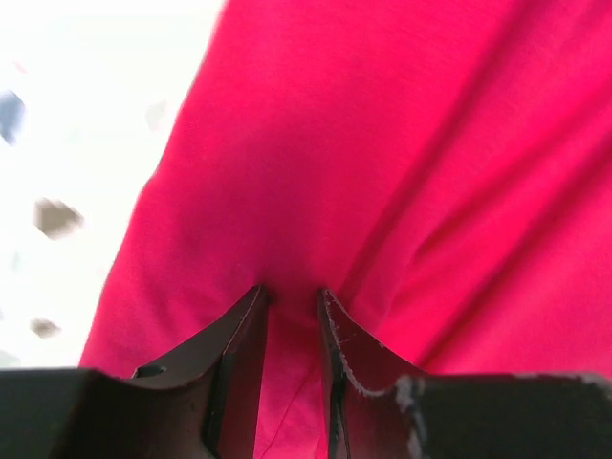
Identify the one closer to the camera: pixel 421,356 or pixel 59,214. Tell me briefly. It's pixel 59,214.
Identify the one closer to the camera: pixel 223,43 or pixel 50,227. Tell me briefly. It's pixel 223,43.
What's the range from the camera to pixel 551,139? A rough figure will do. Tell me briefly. Looks like 5 inches.
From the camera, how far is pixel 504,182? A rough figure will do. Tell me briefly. The camera is 5 inches from pixel 504,182.
